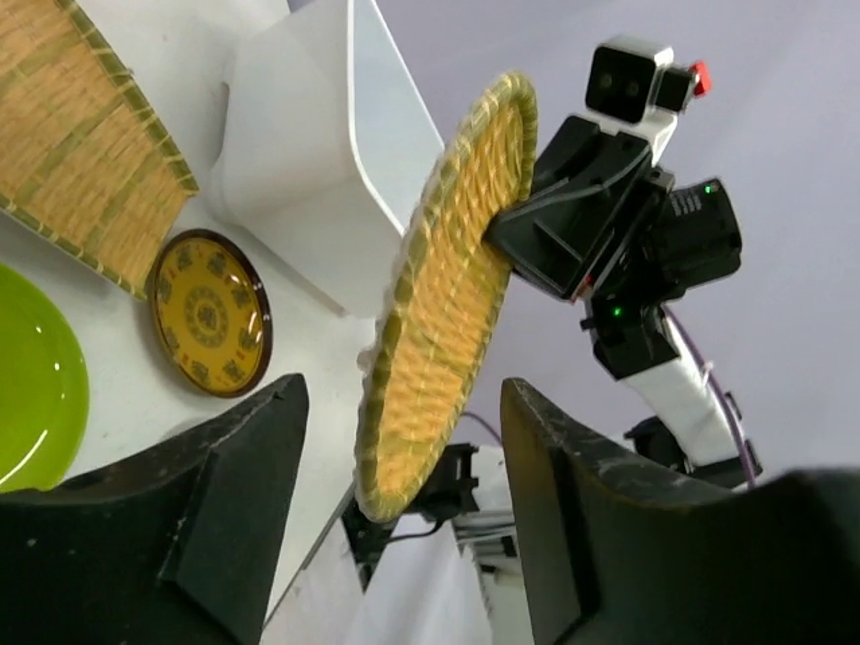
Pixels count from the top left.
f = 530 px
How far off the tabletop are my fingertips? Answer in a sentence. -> I'd estimate 0.265 metres.
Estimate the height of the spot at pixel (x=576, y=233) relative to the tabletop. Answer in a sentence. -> It's 0.321 metres up.
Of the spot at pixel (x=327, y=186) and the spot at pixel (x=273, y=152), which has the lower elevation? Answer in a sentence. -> It's the spot at pixel (x=273, y=152).
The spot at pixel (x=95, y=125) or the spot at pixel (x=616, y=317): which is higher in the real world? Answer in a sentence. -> The spot at pixel (x=616, y=317) is higher.
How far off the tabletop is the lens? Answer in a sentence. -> It's 0.317 metres up.
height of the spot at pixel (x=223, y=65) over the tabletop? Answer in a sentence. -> Its height is 0.000 metres.
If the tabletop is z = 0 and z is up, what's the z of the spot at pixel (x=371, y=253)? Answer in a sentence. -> Its height is 0.122 metres.
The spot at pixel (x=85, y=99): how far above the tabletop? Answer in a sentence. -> It's 0.016 metres up.
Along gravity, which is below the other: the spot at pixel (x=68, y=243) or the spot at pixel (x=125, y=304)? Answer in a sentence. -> The spot at pixel (x=125, y=304) is lower.
